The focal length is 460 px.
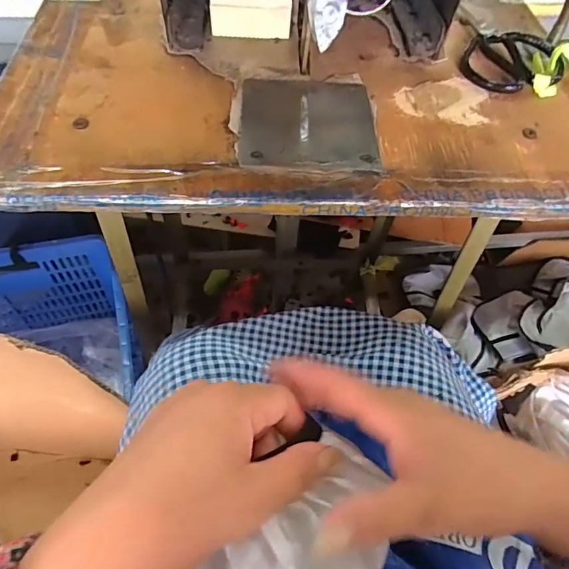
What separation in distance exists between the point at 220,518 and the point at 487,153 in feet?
1.252

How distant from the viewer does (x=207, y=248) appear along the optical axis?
133.7 centimetres

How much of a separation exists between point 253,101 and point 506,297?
3.094 ft

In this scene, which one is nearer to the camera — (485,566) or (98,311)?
(485,566)

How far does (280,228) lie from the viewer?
1.062 meters

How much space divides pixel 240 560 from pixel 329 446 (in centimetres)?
7.1

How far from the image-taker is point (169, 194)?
1.221 feet

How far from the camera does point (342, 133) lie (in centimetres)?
42.8

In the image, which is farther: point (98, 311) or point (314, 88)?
point (98, 311)

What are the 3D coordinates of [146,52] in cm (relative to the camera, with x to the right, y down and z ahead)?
(-14.8, -24.8, 49.0)

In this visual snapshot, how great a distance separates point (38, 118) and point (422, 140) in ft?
1.170

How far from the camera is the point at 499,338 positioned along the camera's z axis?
1085 millimetres

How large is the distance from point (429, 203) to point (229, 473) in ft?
0.908

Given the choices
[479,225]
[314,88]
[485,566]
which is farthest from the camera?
[479,225]

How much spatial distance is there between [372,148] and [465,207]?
0.098 m

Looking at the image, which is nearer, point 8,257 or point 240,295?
point 8,257

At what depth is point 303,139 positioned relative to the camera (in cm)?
41.8

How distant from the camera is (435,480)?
226 millimetres

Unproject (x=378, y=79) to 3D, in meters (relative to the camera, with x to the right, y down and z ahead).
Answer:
(0.100, -0.218, 0.486)

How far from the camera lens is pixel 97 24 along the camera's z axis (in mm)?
517

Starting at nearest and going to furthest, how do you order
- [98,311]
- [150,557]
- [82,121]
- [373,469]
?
[150,557]
[373,469]
[82,121]
[98,311]

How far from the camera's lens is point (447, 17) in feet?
1.595

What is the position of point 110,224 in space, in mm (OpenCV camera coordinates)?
(-185, -64, 485)
